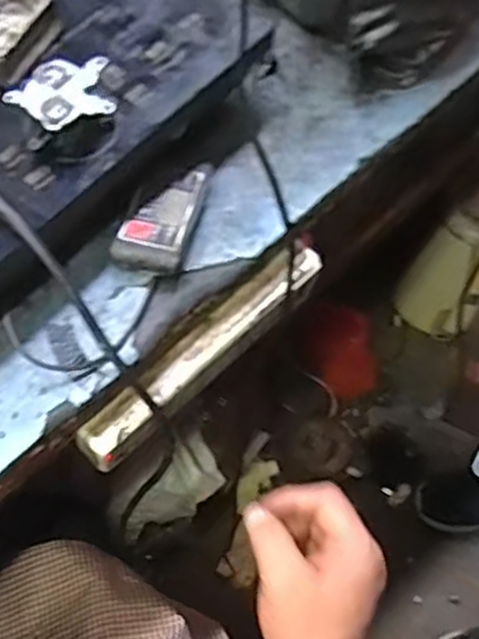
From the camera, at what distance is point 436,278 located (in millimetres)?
1355

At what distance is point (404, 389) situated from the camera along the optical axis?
4.561 ft

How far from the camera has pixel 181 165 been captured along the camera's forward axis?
0.527 m

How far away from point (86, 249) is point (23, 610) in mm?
356

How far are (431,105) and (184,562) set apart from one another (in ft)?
2.610

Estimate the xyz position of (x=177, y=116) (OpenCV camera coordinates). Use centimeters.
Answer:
(-4.3, -12.3, 49.0)

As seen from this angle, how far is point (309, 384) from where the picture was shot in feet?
4.309

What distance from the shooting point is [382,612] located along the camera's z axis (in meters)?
1.173

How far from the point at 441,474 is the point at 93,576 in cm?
77.9

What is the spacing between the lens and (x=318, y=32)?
620 millimetres

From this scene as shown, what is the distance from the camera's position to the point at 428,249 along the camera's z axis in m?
1.360

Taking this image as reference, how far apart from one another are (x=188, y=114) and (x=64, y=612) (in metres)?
0.431

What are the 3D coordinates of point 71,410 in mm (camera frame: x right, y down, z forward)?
(-104, 57, 430)

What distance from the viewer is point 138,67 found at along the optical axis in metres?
0.502

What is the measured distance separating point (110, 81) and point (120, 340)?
0.538 ft

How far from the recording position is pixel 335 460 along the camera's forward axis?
1.212 metres

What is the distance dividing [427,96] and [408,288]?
85.1 cm

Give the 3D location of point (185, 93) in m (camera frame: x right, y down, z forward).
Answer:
(-0.038, -0.136, 0.493)
